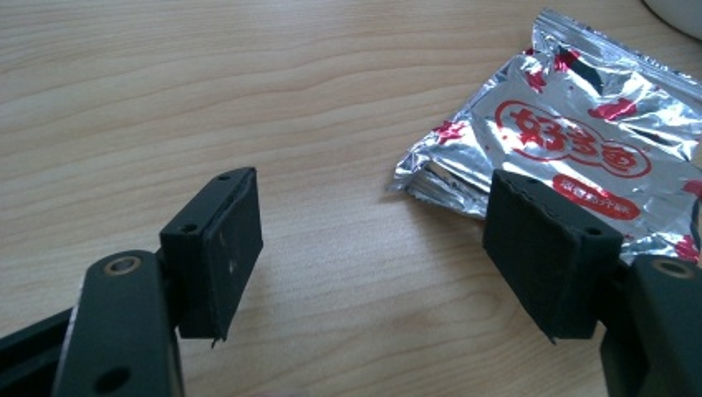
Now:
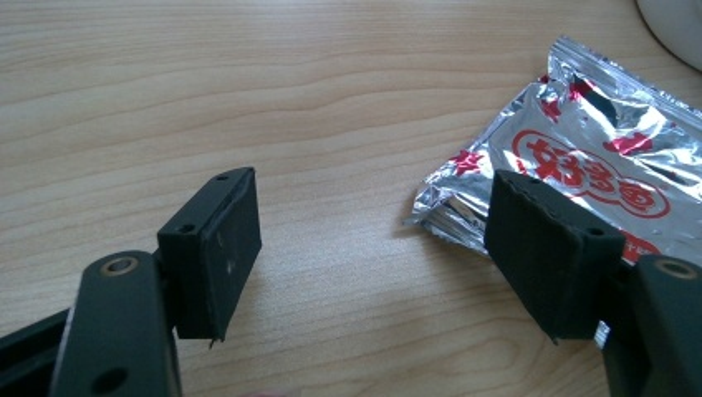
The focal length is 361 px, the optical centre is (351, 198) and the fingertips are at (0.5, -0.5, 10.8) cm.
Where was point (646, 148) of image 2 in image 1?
[631, 112]
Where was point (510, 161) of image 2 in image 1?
[493, 130]
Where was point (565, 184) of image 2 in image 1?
[547, 149]
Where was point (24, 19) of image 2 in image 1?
[35, 20]
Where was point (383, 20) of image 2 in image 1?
[370, 4]
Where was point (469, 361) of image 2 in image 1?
[452, 312]
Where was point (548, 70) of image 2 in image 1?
[533, 43]
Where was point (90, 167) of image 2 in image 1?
[99, 149]
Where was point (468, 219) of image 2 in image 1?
[447, 181]
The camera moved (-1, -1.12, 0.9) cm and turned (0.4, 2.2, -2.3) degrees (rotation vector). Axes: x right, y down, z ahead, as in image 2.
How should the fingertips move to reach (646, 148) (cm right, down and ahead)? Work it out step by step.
Match in image 1: (631, 112)
Lens distortion: small
Without the rotation = (631, 112) rotated by (-0.4, -2.2, 2.3) degrees = (612, 128)
Parallax in x = 612 - 646 = -34 px
Pixels from centre = 612 - 351 = 261 px
Depth = (focal length * move right - pixels from centre * move ahead) / parallax = (361 * (-1) - 261 * 0.9) / (-34) = (-361 - 234.9) / (-34) = -595.9 / (-34) = 17.5 cm
Right of the camera ≈ 14.5 cm
Down from the camera ≈ -2.5 cm
Offset = (right, down, depth) - fingertips = (14.5, -2.5, 17.5) - (0.5, -0.5, 10.8) = (14.0, -2.0, 6.7) cm
Is that point where the fingertips would close? no
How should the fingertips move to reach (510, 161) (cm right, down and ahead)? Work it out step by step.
Match in image 1: (493, 130)
Lens distortion: small
Without the rotation = (493, 130) rotated by (-0.4, -2.2, 2.3) degrees = (480, 139)
Parallax in x = 480 - 510 = -30 px
Pixels from centre = 480 - 351 = 129 px
Depth = (focal length * move right - pixels from centre * move ahead) / parallax = (361 * (-1) - 129 * 0.9) / (-30) = (-361 - 116.1) / (-30) = -477.1 / (-30) = 15.9 cm
Right of the camera = (x - centre x) * depth / focal length = (510 - 351) * 15.9 / 361 = 7.0 cm
Down from the camera = (y - centre y) * depth / focal length = (161 - 198) * 15.9 / 361 = -1.6 cm
Offset = (right, down, depth) - fingertips = (7.0, -1.6, 15.9) - (0.5, -0.5, 10.8) = (6.5, -1.1, 5.1) cm
Is that point where the fingertips would close? no
